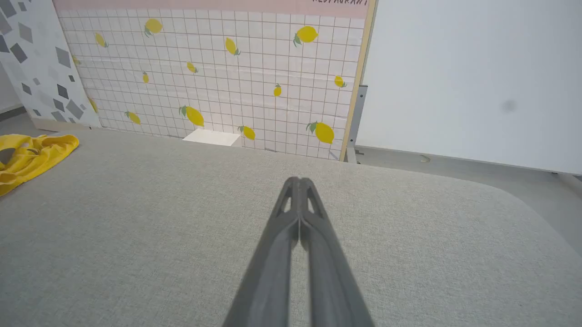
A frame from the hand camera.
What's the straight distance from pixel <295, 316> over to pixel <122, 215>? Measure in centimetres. Around 25.0 centimetres.
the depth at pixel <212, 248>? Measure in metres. Around 0.257 metres.
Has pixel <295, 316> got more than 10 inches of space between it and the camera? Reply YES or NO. NO.
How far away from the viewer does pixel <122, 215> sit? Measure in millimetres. Around 287 millimetres.
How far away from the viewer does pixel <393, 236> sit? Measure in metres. Around 0.291 metres.
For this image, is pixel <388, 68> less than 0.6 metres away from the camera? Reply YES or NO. NO.
